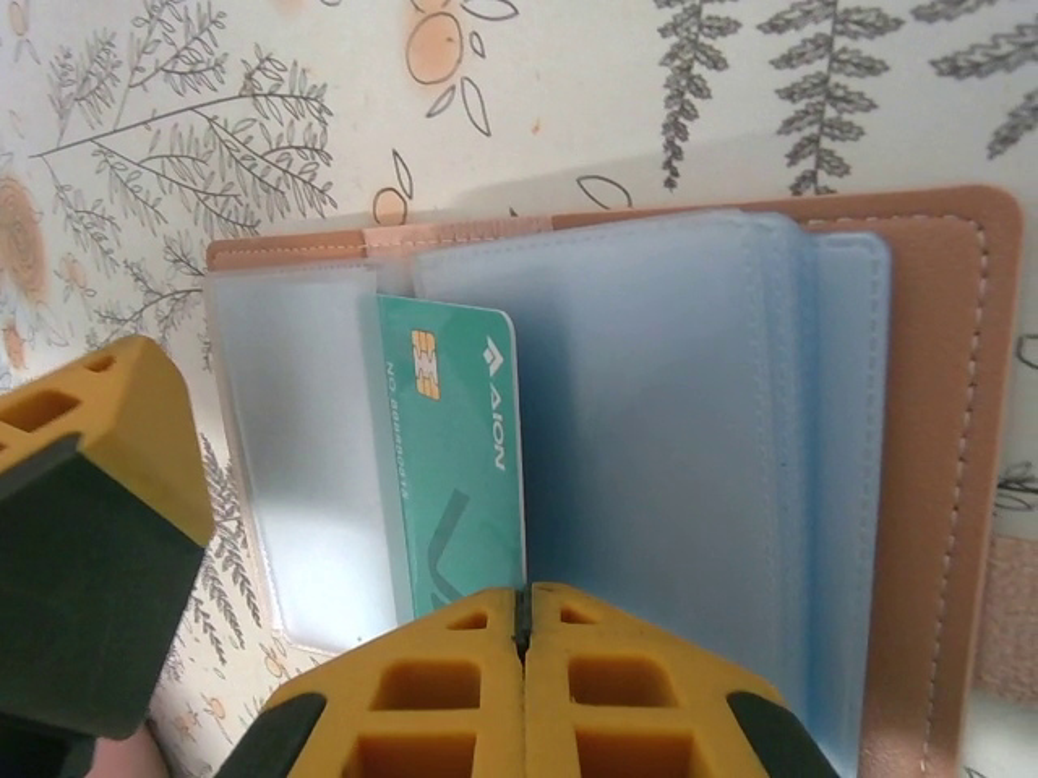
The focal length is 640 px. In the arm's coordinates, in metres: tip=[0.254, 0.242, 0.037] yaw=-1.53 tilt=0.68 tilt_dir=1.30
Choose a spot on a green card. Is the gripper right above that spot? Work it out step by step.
Green card: pixel (453, 469)
Spot straight below the gripper: (581, 574)
Error right in the image ~ -0.019 m
Error up in the image ~ 0.017 m
Image right, in the arm's axes = (cos(yaw), sin(yaw)) = (cos(-1.53), sin(-1.53)) = (0.041, -0.999)
Image up, in the arm's axes = (-sin(yaw), cos(yaw)) = (0.999, 0.041)
Move = error right * image right + error up * image up = -0.019 * (0.041, -0.999) + 0.017 * (0.999, 0.041) = (0.016, 0.020) m
New position = tip + move = (0.254, 0.242) + (0.016, 0.020) = (0.270, 0.262) m
Distance to move = sqrt(0.016**2 + 0.020**2) = 0.026 m
Lined up (within 0.02 m)? 0.026 >= 0.02, so no
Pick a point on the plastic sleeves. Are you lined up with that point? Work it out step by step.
Plastic sleeves: pixel (649, 456)
Spot straight below the gripper: (581, 574)
Error right in the image ~ 0.011 m
Error up in the image ~ 0.024 m
Image right, in the arm's axes = (cos(yaw), sin(yaw)) = (cos(-1.53), sin(-1.53)) = (0.041, -0.999)
Image up, in the arm's axes = (-sin(yaw), cos(yaw)) = (0.999, 0.041)
Move = error right * image right + error up * image up = 0.011 * (0.041, -0.999) + 0.024 * (0.999, 0.041) = (0.024, -0.010) m
New position = tip + move = (0.254, 0.242) + (0.024, -0.010) = (0.278, 0.232) m
Distance to move = sqrt(0.024**2 + (-0.010)**2) = 0.026 m
Lined up (within 0.02 m)? 0.026 >= 0.02, so no
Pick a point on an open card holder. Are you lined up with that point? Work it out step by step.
Open card holder: pixel (933, 487)
Spot straight below the gripper: (581, 574)
Error right in the image ~ 0.046 m
Error up in the image ~ 0.024 m
Image right, in the arm's axes = (cos(yaw), sin(yaw)) = (cos(-1.53), sin(-1.53)) = (0.041, -0.999)
Image up, in the arm's axes = (-sin(yaw), cos(yaw)) = (0.999, 0.041)
Move = error right * image right + error up * image up = 0.046 * (0.041, -0.999) + 0.024 * (0.999, 0.041) = (0.026, -0.045) m
New position = tip + move = (0.254, 0.242) + (0.026, -0.045) = (0.280, 0.197) m
Distance to move = sqrt(0.026**2 + (-0.045)**2) = 0.052 m
Lined up (within 0.02 m)? 0.052 >= 0.02, so no
